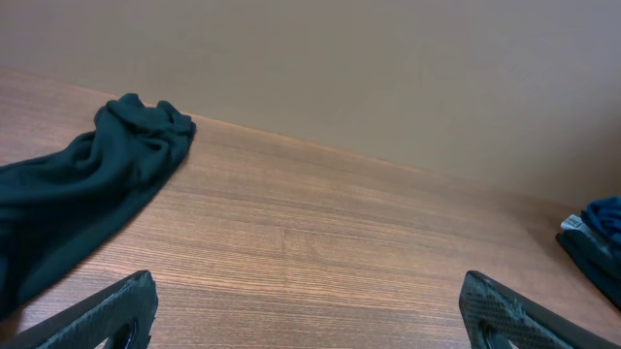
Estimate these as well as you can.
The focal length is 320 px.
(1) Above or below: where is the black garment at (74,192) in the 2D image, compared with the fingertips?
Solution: above
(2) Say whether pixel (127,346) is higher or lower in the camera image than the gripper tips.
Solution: lower
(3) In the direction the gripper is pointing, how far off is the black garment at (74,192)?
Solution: about 16.9 cm
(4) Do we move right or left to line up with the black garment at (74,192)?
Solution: left
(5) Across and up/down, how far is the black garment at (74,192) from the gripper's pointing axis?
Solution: left: 20.9 cm and down: 6.2 cm
